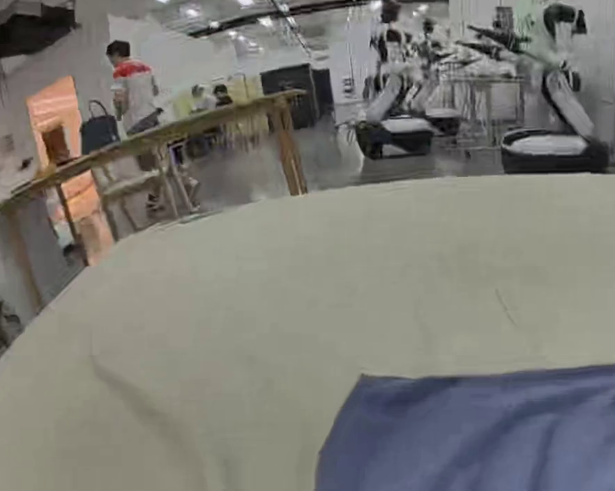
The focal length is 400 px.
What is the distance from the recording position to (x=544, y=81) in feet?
7.019

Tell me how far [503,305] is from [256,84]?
814.4cm

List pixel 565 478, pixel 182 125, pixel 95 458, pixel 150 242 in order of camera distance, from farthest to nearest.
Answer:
pixel 182 125
pixel 150 242
pixel 95 458
pixel 565 478

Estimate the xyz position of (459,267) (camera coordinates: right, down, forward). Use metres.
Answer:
(0.196, 0.025, 0.493)

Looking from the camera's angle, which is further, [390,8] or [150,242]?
[390,8]

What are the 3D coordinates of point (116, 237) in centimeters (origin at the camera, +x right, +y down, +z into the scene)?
(-146.9, -13.8, 291.2)

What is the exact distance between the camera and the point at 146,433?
330mm

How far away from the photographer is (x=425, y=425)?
259 millimetres

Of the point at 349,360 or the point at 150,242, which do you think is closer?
the point at 349,360

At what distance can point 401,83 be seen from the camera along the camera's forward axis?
352.4 centimetres

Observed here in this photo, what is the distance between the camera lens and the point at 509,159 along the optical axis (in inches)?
92.97

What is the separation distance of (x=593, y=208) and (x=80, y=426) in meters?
0.896

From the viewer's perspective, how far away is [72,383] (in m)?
0.459

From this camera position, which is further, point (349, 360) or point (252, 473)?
point (349, 360)

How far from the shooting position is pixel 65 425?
1.236 feet

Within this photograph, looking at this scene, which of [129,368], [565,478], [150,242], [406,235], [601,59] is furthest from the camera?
[601,59]

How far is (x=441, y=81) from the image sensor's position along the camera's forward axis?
447.0 cm

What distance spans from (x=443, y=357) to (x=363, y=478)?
146 mm

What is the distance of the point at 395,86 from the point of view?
353.9 centimetres

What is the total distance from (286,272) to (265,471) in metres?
0.358

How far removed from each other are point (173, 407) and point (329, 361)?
0.530 feet

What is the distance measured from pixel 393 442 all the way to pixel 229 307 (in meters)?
0.327

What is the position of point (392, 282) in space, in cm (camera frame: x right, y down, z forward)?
(10.7, 4.5, 49.1)
